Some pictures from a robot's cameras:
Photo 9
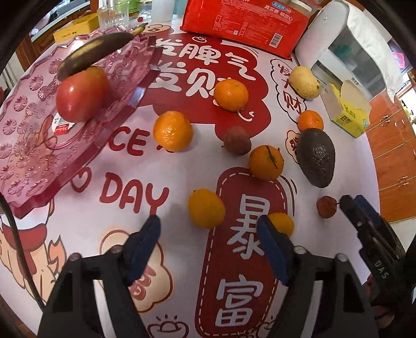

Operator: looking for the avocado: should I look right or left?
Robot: Right.
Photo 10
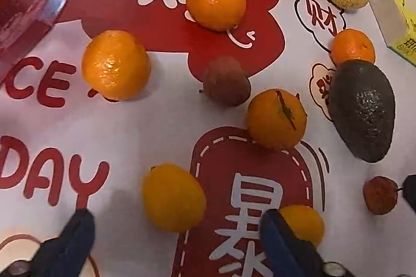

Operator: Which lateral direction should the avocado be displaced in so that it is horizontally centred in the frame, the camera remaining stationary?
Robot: Left.
